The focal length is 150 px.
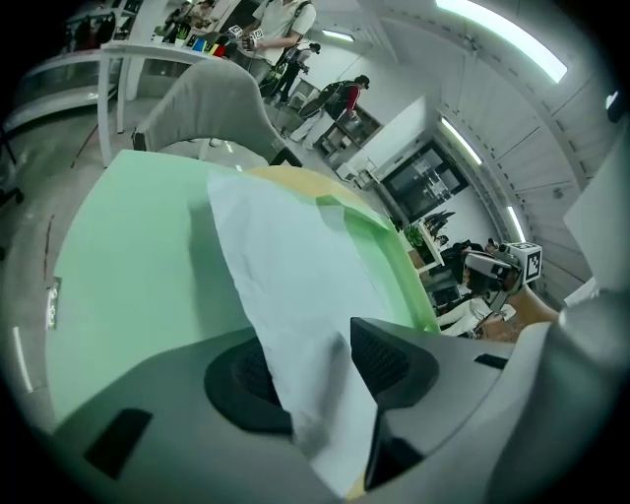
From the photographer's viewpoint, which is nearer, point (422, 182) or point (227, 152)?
point (227, 152)

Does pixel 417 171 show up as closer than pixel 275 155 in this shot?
No

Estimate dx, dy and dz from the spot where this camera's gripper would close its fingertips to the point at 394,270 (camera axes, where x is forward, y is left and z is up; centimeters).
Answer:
(21.2, -17.1, 0.4)

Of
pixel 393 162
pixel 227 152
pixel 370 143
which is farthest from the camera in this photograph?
pixel 393 162

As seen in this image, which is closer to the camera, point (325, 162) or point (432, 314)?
point (432, 314)

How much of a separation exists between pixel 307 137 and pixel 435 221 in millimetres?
2684

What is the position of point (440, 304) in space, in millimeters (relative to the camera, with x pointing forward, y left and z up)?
(3276, -3387, -1536)

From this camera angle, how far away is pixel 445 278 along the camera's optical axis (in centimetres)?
198.6

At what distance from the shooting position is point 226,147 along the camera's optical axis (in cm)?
120.7

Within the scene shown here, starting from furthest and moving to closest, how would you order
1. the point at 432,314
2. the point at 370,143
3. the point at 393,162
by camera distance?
the point at 393,162 → the point at 370,143 → the point at 432,314

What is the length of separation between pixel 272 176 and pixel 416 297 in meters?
0.38

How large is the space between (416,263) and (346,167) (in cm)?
217.2

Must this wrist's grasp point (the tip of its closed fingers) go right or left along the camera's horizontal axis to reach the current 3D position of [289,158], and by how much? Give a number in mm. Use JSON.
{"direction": "left", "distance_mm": 113}

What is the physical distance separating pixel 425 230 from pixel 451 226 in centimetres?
319.9

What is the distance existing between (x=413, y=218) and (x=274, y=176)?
5632 millimetres

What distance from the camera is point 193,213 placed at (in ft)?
0.36

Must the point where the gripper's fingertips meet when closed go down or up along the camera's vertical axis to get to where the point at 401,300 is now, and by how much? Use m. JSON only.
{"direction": "down", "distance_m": 0.058}

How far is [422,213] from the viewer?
4.39 m

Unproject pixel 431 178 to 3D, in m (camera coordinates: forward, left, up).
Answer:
(3.947, -3.774, 2.325)

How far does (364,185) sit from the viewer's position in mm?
3437

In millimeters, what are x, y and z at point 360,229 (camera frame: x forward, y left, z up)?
(308, -92, 41)

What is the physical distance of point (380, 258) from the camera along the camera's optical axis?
31.2cm

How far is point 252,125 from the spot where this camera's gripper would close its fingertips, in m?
0.66

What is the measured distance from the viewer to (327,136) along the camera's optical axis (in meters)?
2.88

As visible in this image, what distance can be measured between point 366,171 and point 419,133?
1.93 metres

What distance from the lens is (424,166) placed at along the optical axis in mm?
3959

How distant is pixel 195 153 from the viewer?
881 mm
